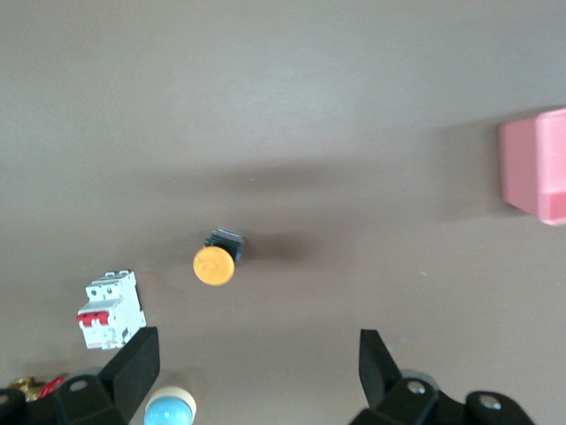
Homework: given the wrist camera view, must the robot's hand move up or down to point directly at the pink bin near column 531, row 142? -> up
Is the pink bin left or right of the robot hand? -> right
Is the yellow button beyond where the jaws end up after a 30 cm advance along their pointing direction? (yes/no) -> no
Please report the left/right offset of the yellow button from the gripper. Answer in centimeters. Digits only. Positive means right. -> -5.7
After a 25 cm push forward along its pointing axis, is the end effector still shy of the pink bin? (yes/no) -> no
